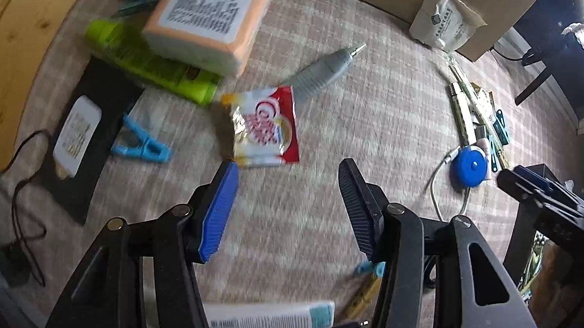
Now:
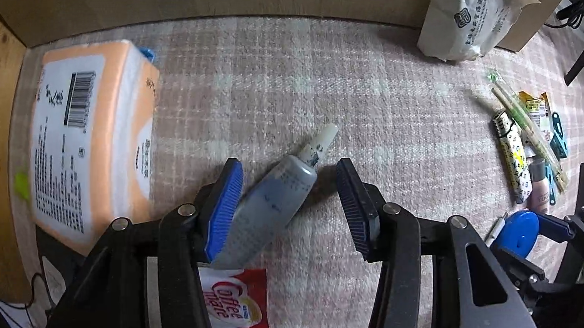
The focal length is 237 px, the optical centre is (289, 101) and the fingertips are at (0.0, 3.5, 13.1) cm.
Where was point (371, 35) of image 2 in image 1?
[386, 18]
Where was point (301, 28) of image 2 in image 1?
[351, 2]
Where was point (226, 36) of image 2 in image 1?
out of view
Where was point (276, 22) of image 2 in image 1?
out of view
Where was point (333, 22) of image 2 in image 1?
[368, 5]
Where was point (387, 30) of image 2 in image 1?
[394, 19]
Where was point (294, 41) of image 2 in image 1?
[348, 6]
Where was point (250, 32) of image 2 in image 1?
out of view
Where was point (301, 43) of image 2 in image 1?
[351, 8]
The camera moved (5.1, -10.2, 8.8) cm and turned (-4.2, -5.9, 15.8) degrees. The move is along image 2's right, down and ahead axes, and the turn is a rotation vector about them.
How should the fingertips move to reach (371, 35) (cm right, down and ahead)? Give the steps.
In image 1: (386, 18)
Lens distortion: too large to triangulate
Estimated depth ~ 13.8 cm
Right of the camera ~ 5.1 cm
Down from the camera ~ -4.2 cm
Offset = (right, down, depth) - fingertips = (5.1, -4.2, 13.8) - (0.0, 3.5, 13.1) = (5.1, -7.7, 0.7) cm
Would closing now pinch that exact spot? no
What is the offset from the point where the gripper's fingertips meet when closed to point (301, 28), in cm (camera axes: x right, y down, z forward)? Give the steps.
In image 1: (351, 2)
Lens distortion: too large to triangulate
Estimated depth ~ 13.8 cm
Right of the camera = (x - centre x) * depth / focal length = (301 - 289) * 13.8 / 237 = 0.7 cm
Down from the camera = (y - centre y) * depth / focal length = (28 - 101) * 13.8 / 237 = -4.3 cm
Offset = (right, down, depth) - fingertips = (0.7, -4.3, 13.8) - (0.0, 3.5, 13.1) = (0.7, -7.8, 0.7) cm
Would closing now pinch that exact spot? no
